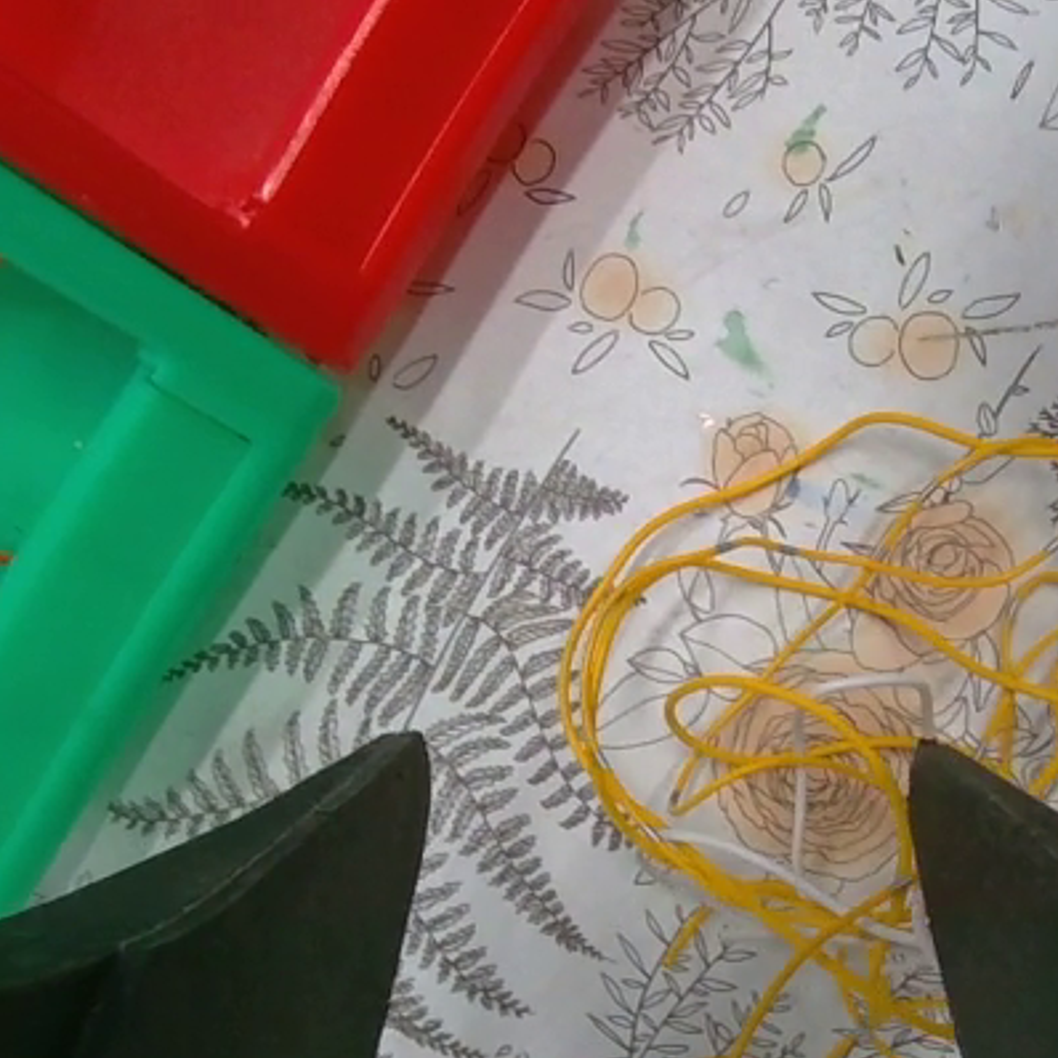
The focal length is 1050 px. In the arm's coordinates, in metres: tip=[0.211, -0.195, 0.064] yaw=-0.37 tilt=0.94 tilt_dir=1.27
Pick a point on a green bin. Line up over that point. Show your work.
Green bin: pixel (9, 604)
Going straight down, the gripper lands at: (693, 750)
Gap right in the picture ≈ -0.104 m
Gap up in the picture ≈ 0.023 m
Picture right, in the arm's axes = (cos(yaw), sin(yaw)) = (cos(-0.37), sin(-0.37)) = (0.932, -0.362)
Picture up, in the arm's axes = (-sin(yaw), cos(yaw)) = (0.362, 0.932)
Move = gap right × picture right + gap up × picture up = -0.104 × (0.932, -0.362) + 0.023 × (0.362, 0.932) = (-0.089, 0.059) m
Goal = tip + move = (0.211, -0.195) + (-0.089, 0.059) = (0.122, -0.136) m
Length of the move = √((-0.089)² + 0.059²) = 0.107 m
Lined up already (within 0.02 m)? 0.107 ≥ 0.02, so no
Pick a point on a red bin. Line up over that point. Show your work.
Red bin: pixel (301, 126)
Going straight down, the gripper lands at: (693, 750)
Gap right in the picture ≈ -0.057 m
Gap up in the picture ≈ 0.096 m
Picture right, in the arm's axes = (cos(yaw), sin(yaw)) = (cos(-0.37), sin(-0.37)) = (0.932, -0.362)
Picture up, in the arm's axes = (-sin(yaw), cos(yaw)) = (0.362, 0.932)
Move = gap right × picture right + gap up × picture up = -0.057 × (0.932, -0.362) + 0.096 × (0.362, 0.932) = (-0.018, 0.110) m
Goal = tip + move = (0.211, -0.195) + (-0.018, 0.110) = (0.193, -0.085) m
Length of the move = √((-0.018)² + 0.110²) = 0.111 m
Lined up already (within 0.02 m)? 0.111 ≥ 0.02, so no
